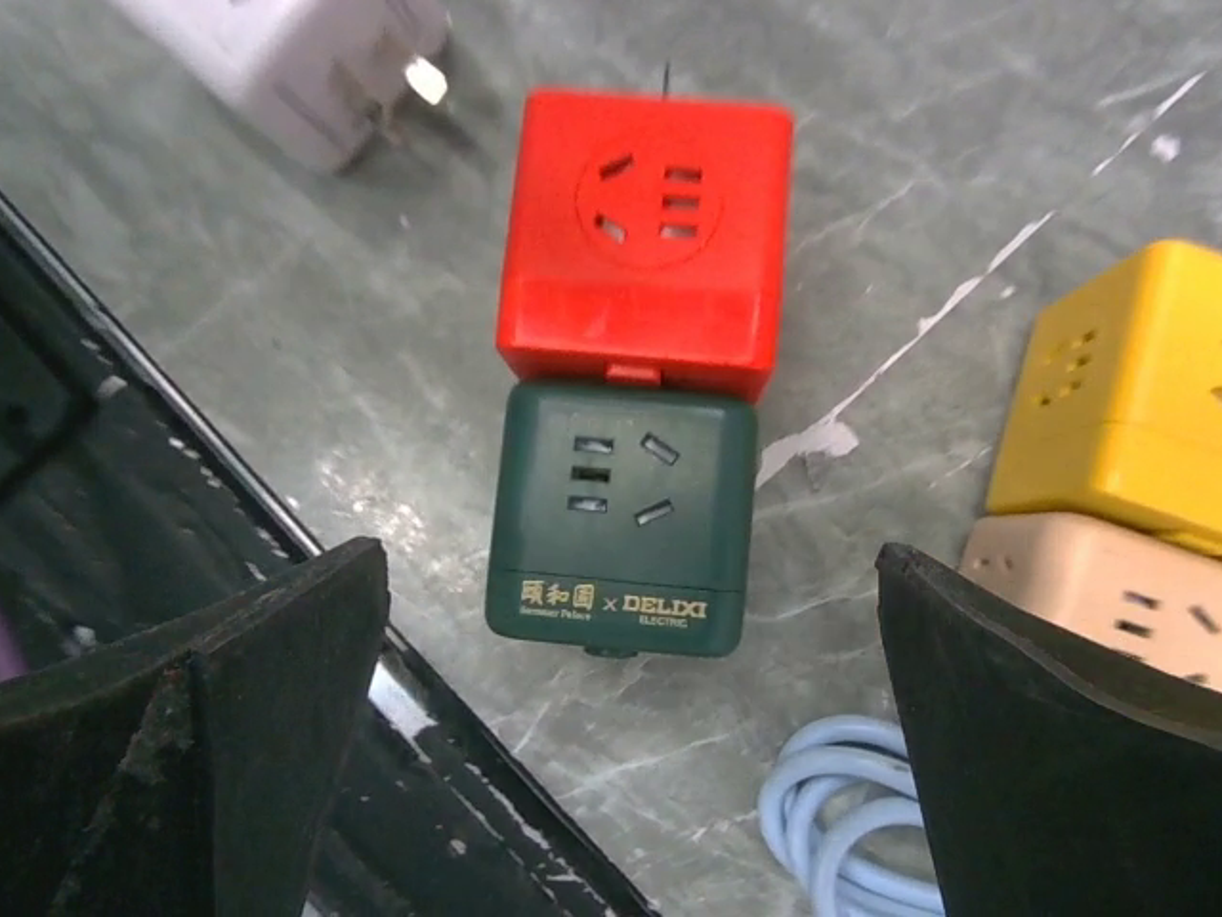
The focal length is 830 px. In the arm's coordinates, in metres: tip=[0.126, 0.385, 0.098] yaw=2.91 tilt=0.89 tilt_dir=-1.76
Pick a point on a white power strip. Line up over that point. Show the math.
White power strip: at (310, 65)
Going straight down, the gripper lands at: (640, 546)
Gap right in the picture ≈ -0.079 m
Gap up in the picture ≈ 0.111 m
Picture right, in the arm's axes = (cos(yaw), sin(yaw)) = (cos(2.91), sin(2.91)) = (-0.973, 0.230)
Picture up, in the arm's axes = (-sin(yaw), cos(yaw)) = (-0.230, -0.973)
Move = gap right · picture right + gap up · picture up = -0.079 · (-0.973, 0.230) + 0.111 · (-0.230, -0.973) = (0.051, -0.126) m
New position = tip + move = (0.126, 0.385) + (0.051, -0.126) = (0.177, 0.259) m
Distance to move = √(0.051² + (-0.126)²) = 0.136 m
Lined up before the move (within 0.02 m)? 0.136 ≥ 0.02, so no
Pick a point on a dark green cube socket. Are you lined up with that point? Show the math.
Dark green cube socket: at (625, 459)
Going straight down, the gripper lands at: (640, 546)
Gap right in the picture ≈ -0.003 m
Gap up in the picture ≈ 0.018 m
Picture right, in the arm's axes = (cos(yaw), sin(yaw)) = (cos(2.91), sin(2.91)) = (-0.973, 0.230)
Picture up, in the arm's axes = (-sin(yaw), cos(yaw)) = (-0.230, -0.973)
Move = gap right · picture right + gap up · picture up = -0.003 · (-0.973, 0.230) + 0.018 · (-0.230, -0.973) = (-0.001, -0.018) m
New position = tip + move = (0.126, 0.385) + (-0.001, -0.018) = (0.125, 0.367) m
Distance to move = √((-0.001)² + (-0.018)²) = 0.018 m
Lined up (within 0.02 m)? 0.018 < 0.02, so yes
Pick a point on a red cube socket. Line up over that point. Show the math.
Red cube socket: at (653, 176)
Going straight down, the gripper lands at: (640, 546)
Gap right in the picture ≈ 0.003 m
Gap up in the picture ≈ 0.078 m
Picture right, in the arm's axes = (cos(yaw), sin(yaw)) = (cos(2.91), sin(2.91)) = (-0.973, 0.230)
Picture up, in the arm's axes = (-sin(yaw), cos(yaw)) = (-0.230, -0.973)
Move = gap right · picture right + gap up · picture up = 0.003 · (-0.973, 0.230) + 0.078 · (-0.230, -0.973) = (-0.021, -0.075) m
New position = tip + move = (0.126, 0.385) + (-0.021, -0.075) = (0.105, 0.310) m
Distance to move = √((-0.021)² + (-0.075)²) = 0.078 m
Lined up before the move (within 0.02 m)? 0.078 ≥ 0.02, so no
